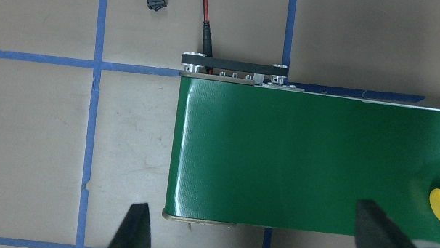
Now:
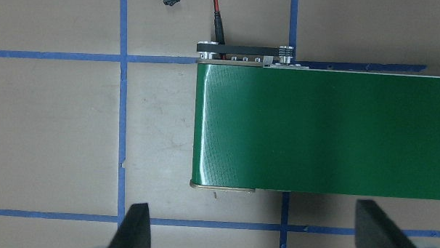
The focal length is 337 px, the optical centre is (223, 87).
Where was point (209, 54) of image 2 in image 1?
[195, 66]
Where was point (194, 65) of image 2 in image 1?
[177, 78]
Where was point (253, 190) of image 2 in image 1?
[234, 225]
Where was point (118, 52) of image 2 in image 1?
[92, 58]
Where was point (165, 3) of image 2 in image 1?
[150, 7]
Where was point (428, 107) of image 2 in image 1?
[430, 141]
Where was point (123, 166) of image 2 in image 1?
[86, 187]
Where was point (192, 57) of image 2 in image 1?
[176, 69]
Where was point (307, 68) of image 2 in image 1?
[301, 91]
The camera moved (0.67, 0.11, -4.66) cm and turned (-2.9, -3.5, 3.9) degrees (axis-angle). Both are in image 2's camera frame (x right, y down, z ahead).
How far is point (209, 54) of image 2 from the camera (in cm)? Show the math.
Match in image 1: (195, 66)
Lens distortion: small
Without the rotation = (195, 66) rotated by (2.9, 3.5, -3.9) degrees = (214, 50)
Shift in x = 214 - 209 = 5 px, too small to triangulate
Estimated depth ~ 40.9 cm
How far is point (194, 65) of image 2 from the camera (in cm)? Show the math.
Match in image 1: (177, 78)
Lens distortion: small
Without the rotation = (177, 78) rotated by (2.9, 3.5, -3.9) degrees = (197, 63)
Shift in x = 197 - 194 = 3 px, too small to triangulate
Estimated depth ~ 47.9 cm
